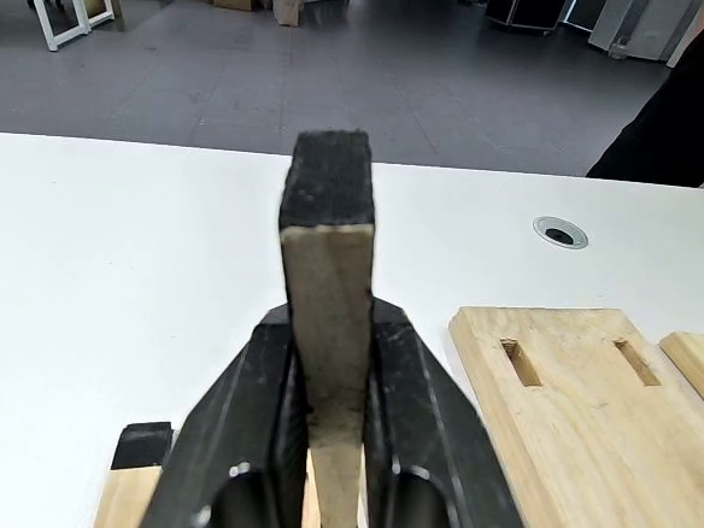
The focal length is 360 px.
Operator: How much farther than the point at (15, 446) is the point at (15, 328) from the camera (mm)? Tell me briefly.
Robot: 54 mm.
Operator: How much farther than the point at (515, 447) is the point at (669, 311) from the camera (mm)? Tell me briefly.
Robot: 146 mm.
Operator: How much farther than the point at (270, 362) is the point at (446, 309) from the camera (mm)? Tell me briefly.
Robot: 247 mm.
